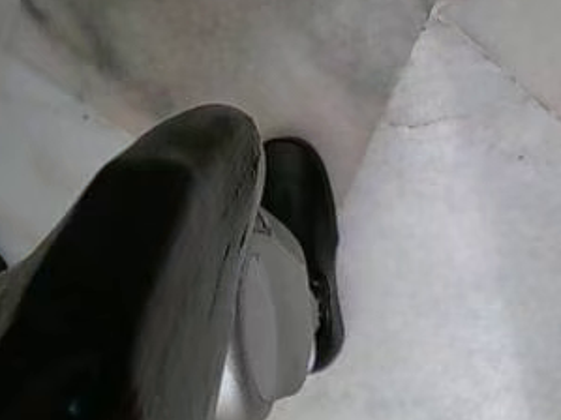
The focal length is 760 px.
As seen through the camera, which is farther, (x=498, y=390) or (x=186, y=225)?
(x=498, y=390)

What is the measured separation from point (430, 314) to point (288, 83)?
8.70 inches

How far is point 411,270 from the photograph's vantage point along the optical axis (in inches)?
24.41

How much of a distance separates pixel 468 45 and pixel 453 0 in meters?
0.038

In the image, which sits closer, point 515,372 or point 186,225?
point 186,225

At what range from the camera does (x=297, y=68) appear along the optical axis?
1.984 ft

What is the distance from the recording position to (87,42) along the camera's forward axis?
2.045 feet

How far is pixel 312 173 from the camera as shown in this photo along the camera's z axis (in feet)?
1.947

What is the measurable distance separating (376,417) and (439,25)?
32.7 cm

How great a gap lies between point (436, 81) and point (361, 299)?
0.616 ft

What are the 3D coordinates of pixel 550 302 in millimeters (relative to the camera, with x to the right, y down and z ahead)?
(223, 77, 609)

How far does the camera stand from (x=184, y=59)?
24.23 inches

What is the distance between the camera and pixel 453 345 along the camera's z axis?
626 millimetres

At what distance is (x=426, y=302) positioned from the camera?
24.52 inches

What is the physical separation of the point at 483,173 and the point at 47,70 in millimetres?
358

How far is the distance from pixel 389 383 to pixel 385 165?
0.595ft

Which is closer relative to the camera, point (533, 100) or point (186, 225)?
point (186, 225)

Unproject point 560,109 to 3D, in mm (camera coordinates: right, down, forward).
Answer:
(225, -80, 582)

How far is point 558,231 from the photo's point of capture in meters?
0.598

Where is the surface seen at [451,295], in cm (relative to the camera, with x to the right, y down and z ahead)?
(14.2, 7.0, 61.9)

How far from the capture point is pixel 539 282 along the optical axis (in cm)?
60.7
